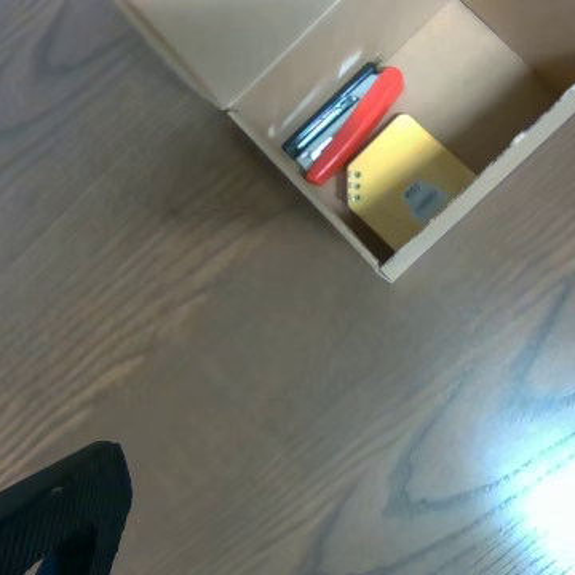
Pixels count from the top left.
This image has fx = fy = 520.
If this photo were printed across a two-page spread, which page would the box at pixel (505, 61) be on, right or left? right
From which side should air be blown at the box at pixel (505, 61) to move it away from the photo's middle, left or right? left
